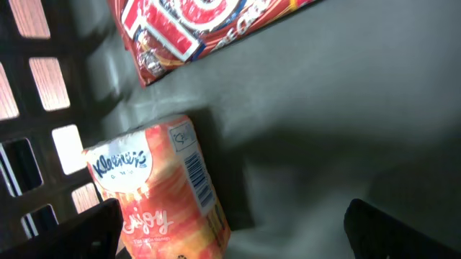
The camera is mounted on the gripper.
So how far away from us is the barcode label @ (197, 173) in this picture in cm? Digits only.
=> 11.3
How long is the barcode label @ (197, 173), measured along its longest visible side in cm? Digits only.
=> 2.7
